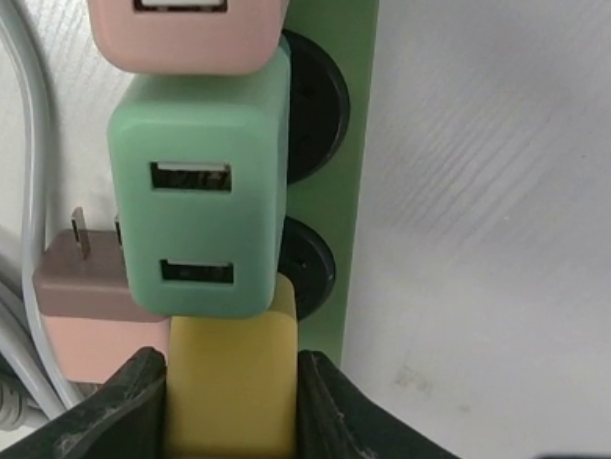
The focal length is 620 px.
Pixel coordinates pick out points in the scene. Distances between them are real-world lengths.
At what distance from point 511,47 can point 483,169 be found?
33 millimetres

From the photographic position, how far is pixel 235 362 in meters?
0.114

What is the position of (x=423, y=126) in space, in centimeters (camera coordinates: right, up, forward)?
(3.1, 2.7, 16.8)

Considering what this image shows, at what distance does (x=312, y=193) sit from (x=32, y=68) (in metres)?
0.081

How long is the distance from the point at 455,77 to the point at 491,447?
0.516 ft

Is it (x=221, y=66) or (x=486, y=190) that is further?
(x=486, y=190)

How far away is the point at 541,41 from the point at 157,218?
0.355 feet

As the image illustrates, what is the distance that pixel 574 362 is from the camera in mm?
219

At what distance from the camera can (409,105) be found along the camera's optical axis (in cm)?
16.5

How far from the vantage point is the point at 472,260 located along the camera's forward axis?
19.3 centimetres

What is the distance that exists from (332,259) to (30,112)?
91 mm

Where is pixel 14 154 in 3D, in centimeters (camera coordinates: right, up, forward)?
(-8.6, 2.2, 17.6)

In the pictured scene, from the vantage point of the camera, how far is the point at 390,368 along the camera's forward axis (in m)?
0.222

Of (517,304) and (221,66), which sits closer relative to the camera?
(221,66)

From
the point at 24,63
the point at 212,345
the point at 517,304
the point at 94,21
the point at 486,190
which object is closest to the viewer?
the point at 94,21

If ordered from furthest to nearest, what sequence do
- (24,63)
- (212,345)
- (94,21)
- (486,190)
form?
(486,190)
(24,63)
(212,345)
(94,21)

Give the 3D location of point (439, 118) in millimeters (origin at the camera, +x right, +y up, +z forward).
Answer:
(35, 29, 167)

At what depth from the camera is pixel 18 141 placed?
174 millimetres

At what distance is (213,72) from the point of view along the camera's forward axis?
0.087 meters

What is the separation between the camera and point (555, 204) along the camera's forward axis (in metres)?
0.182

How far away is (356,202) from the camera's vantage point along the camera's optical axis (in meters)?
0.154

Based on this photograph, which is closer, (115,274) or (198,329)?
(198,329)
